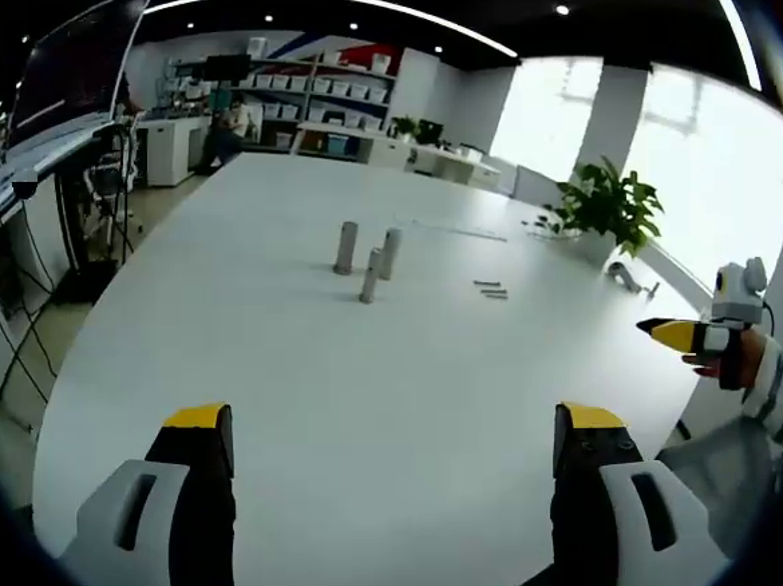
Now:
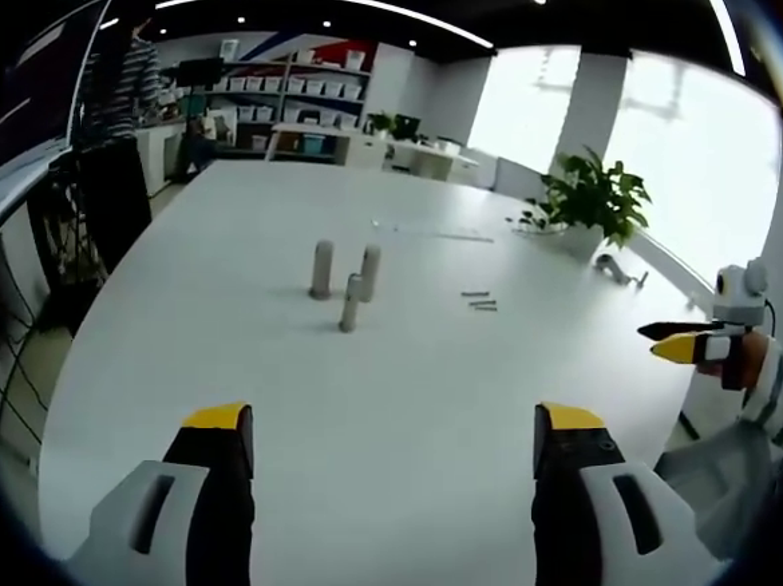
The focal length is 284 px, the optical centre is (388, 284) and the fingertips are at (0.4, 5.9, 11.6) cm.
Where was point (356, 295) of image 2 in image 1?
[377, 270]
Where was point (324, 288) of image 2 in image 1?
[347, 264]
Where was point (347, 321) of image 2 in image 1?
[366, 294]
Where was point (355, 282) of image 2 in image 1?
[376, 255]
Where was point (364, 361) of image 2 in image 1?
[381, 330]
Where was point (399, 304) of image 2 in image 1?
[416, 285]
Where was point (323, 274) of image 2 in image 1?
[347, 251]
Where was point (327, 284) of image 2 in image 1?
[350, 261]
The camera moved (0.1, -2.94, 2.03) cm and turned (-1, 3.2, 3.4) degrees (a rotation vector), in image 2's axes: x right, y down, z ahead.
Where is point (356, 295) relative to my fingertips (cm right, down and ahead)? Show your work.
Match in image 1: (377, 270)
Lens distortion: small
With the camera's turn undone = (377, 270) rotated by (1, -3.2, -3.4) degrees = (360, 266)
Parallax in y = 266 − 295 = -29 px
Pixels from centre = 266 − 284 = -18 px
Depth = (focal length × move down − pixels from centre × move ahead) ÷ parallax = (284 × (-2.94) − (-18) × 2.03) ÷ (-29) = (-834.96 − (-36.54)) ÷ (-29) = -798.42 ÷ (-29) = 27.5 cm
Right of the camera = (x − centre x) × depth ÷ focal length = (356 − 388) × 27.5 ÷ 284 = -3.1 cm
Down from the camera = (y − centre y) × depth ÷ focal length = (295 − 284) × 27.5 ÷ 284 = 1.1 cm
Offset = (right, down, depth) − fingertips = (-3.1, 1.1, 27.5) − (0.4, 5.9, 11.6) = (-3.5, -4.8, 15.9) cm
Would the fingertips close on that exact spot? no
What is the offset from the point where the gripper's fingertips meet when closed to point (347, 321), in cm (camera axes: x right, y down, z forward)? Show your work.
Match in image 1: (366, 294)
Lens distortion: small
With the camera's turn undone = (366, 294) rotated by (1, -3.2, -3.4) degrees = (350, 291)
Parallax in y = 291 − 321 = -30 px
Pixels from centre = 291 − 284 = 7 px
Depth = (focal length × move down − pixels from centre × move ahead) ÷ parallax = (284 × (-2.94) − 7 × 2.03) ÷ (-30) = (-834.96 − 14.21) ÷ (-30) = -849.17 ÷ (-30) = 28.3 cm
Right of the camera = (x − centre x) × depth ÷ focal length = (347 − 388) × 28.3 ÷ 284 = -4.1 cm
Down from the camera = (y − centre y) × depth ÷ focal length = (321 − 284) × 28.3 ÷ 284 = 3.7 cm
Offset = (right, down, depth) − fingertips = (-4.1, 3.7, 28.3) − (0.4, 5.9, 11.6) = (-4.5, -2.2, 16.7) cm
Would the fingertips close on that exact spot? no
